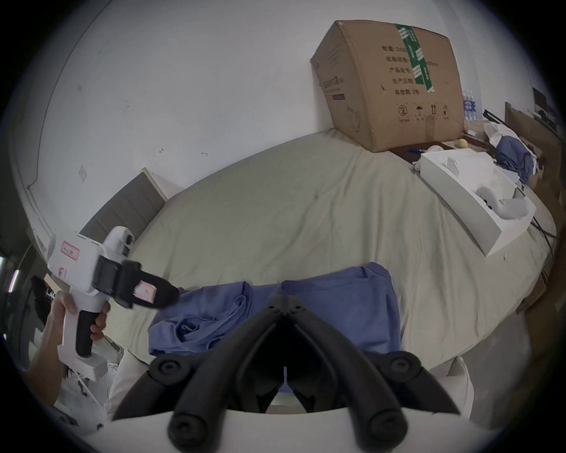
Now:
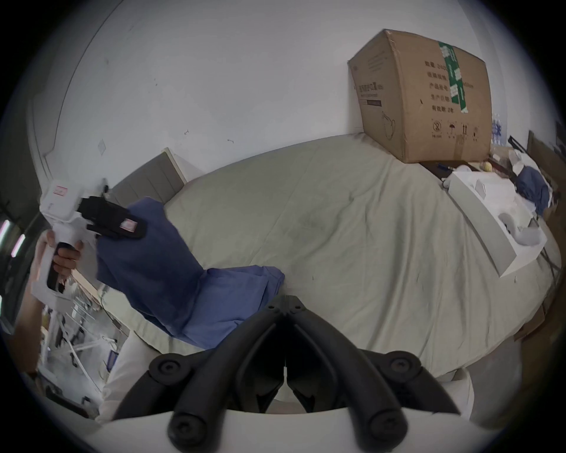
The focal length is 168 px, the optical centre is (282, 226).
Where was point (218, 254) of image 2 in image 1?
[195, 267]
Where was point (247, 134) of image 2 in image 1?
[220, 145]
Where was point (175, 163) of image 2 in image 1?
[154, 182]
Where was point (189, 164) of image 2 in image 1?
[168, 181]
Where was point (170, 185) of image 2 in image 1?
[151, 204]
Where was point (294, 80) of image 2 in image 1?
[259, 85]
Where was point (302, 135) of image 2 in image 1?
[273, 139]
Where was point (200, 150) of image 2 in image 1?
[176, 166]
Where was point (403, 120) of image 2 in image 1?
[366, 110]
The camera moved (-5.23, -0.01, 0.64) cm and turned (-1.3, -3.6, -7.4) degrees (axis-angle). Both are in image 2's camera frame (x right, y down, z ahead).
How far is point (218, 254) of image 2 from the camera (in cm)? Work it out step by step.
In image 1: (195, 267)
Lens distortion: too large to triangulate
Depth ≈ 40.3 cm
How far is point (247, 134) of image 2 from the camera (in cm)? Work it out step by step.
In image 1: (220, 145)
Lens distortion: too large to triangulate
Depth ≈ 106.2 cm
